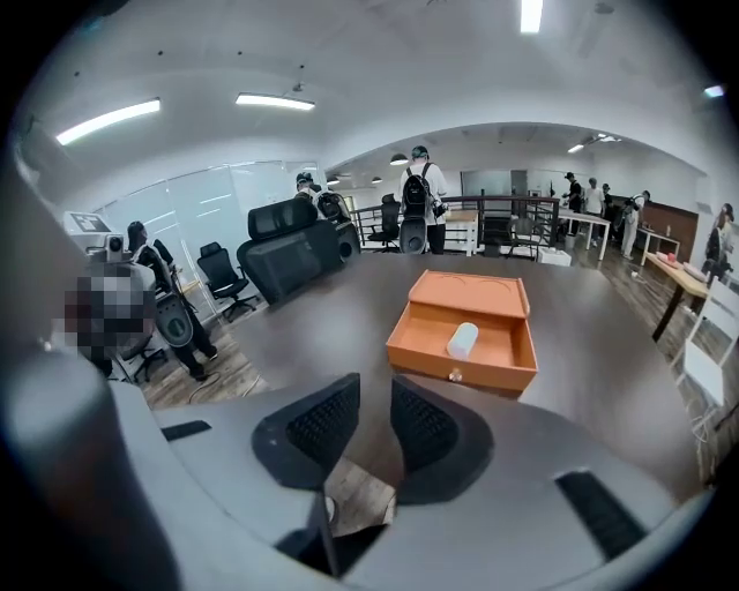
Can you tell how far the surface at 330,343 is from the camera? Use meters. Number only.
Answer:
0.401
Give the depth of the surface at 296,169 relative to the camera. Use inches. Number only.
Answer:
127.0
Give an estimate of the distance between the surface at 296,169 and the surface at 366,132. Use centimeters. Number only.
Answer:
171.8
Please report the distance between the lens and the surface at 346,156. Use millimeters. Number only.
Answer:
3367
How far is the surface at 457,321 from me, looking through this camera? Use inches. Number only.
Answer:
14.1
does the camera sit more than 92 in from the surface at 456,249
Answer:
Yes
